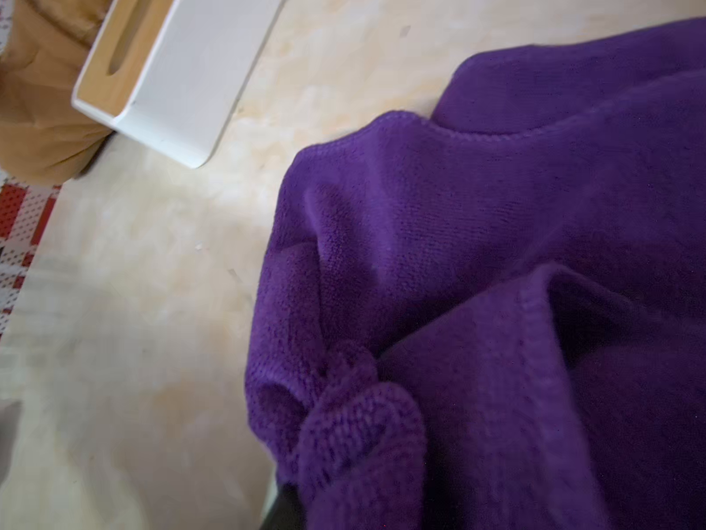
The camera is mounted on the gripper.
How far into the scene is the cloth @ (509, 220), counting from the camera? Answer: The depth is 10.9 centimeters.
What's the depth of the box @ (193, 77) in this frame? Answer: Estimated at 20.3 centimeters.
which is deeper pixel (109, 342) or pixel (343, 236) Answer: Looks like pixel (109, 342).
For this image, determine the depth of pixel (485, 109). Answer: It's roughly 12.7 centimeters from the lens.
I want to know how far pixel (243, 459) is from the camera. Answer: Approximately 15.5 centimeters.
